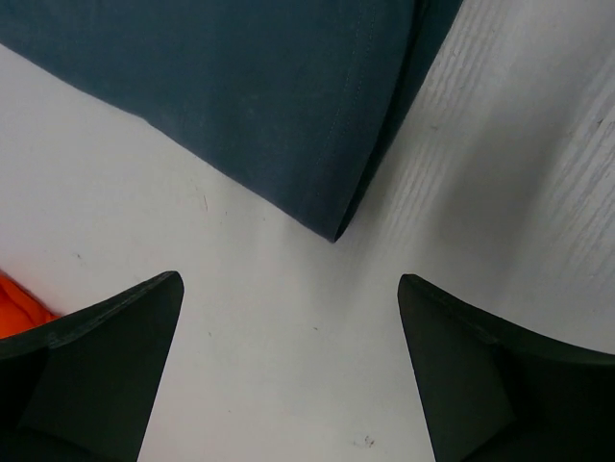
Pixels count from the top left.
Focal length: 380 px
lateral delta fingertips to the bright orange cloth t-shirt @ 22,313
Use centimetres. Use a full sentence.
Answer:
The off-center distance of the bright orange cloth t-shirt @ 22,313 from the gripper centerline is 28.6cm left.
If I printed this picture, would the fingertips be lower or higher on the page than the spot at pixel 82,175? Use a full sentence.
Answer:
The fingertips are lower in the picture.
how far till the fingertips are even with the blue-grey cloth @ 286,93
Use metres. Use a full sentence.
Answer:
Only counting the approach direction, the blue-grey cloth @ 286,93 is forward of the fingertip plane by 0.077m.
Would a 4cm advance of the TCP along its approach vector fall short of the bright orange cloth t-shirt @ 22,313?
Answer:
yes
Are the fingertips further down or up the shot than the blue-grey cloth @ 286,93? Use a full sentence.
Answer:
In the shot, the fingertips appear further down.
